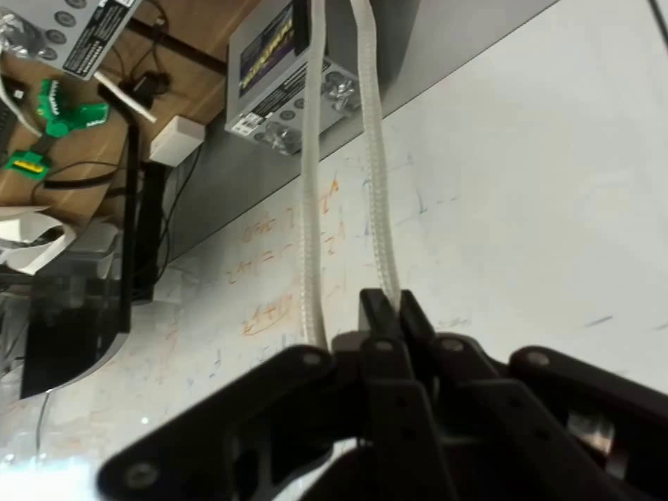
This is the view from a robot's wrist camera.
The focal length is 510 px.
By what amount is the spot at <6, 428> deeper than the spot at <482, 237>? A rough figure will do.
I'd say 179 centimeters.

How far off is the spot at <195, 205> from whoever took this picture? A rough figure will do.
128 centimeters or so.

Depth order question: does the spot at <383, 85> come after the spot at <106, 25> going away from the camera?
yes

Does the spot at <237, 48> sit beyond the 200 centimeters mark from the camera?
no

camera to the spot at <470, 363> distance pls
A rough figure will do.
Depth: 12 centimeters.

